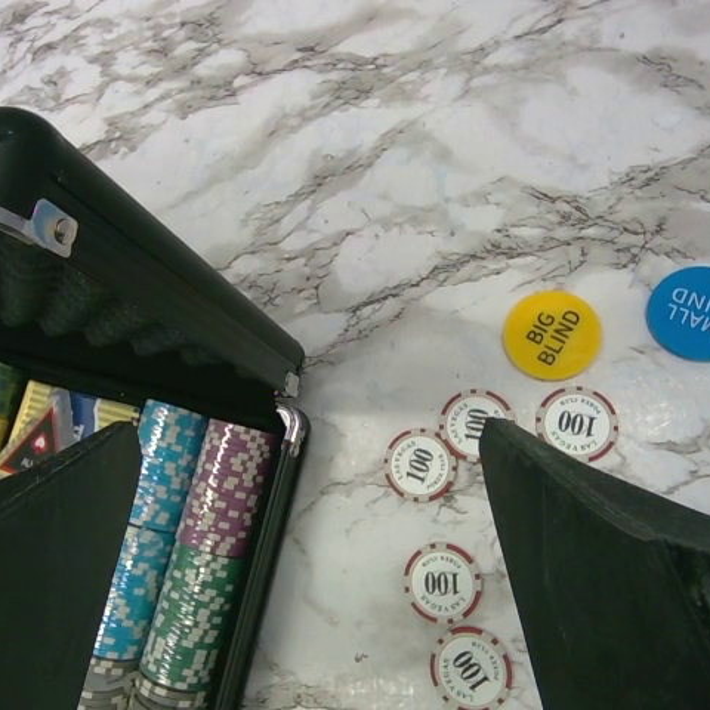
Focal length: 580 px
Input: The blue disc seen at (701, 309) is to the right of the end effector, true?
a. Yes
b. No
Output: a.
Input: would 10 cm of forward travel leave the gripper short of the yellow disc seen at (553, 329)
a. Yes
b. No
Output: a.
Input: What is the forward (approach-axis) distance from the jaw tips to the blue disc seen at (701, 309)?
a. 35 cm
b. 13 cm
c. 18 cm
d. 25 cm
Output: b.
Input: In the left-right direction, how far is the yellow disc seen at (553, 329) from the fingers?
a. right 13 cm
b. left 13 cm
Output: a.
